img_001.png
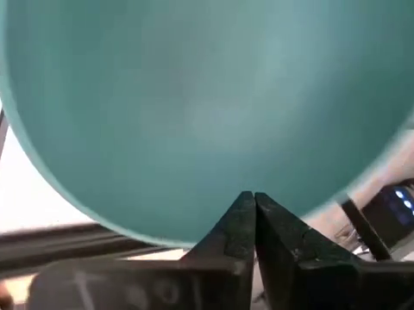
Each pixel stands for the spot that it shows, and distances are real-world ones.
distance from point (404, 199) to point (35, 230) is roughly 290 centimeters
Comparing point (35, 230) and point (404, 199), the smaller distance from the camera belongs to point (35, 230).
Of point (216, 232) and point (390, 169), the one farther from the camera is point (390, 169).
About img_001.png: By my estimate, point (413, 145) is 215 centimeters from the camera.
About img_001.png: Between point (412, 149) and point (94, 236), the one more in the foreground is point (94, 236).
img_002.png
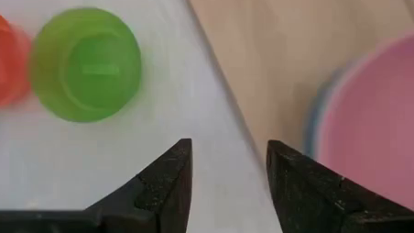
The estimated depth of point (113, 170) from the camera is 35 centimeters.
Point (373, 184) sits 22 centimeters from the camera.
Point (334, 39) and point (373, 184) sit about 15 centimeters from each other.
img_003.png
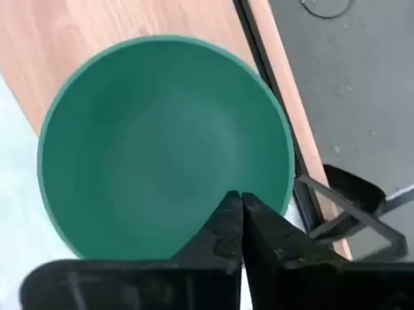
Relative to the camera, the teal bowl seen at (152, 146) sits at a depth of 22 centimeters.
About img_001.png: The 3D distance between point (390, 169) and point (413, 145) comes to 29 centimeters.
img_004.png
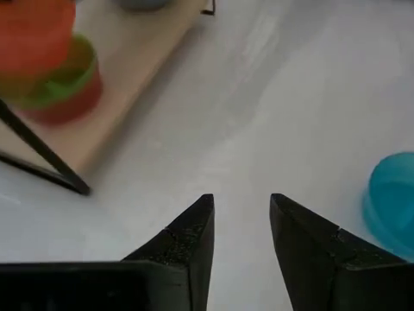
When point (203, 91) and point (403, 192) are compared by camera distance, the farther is point (203, 91).
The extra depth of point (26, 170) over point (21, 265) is 33 centimeters.
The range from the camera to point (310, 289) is 7 centimeters.
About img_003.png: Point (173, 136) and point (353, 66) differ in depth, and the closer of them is point (173, 136).
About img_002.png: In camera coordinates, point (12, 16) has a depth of 35 centimeters.
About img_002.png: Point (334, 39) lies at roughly 29 centimeters from the camera.
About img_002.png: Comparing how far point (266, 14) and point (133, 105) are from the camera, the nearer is point (266, 14).
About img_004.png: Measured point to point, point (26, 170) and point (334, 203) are 39 centimeters apart.
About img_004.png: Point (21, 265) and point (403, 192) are 39 centimeters apart.
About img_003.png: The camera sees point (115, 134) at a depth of 20 centimeters.
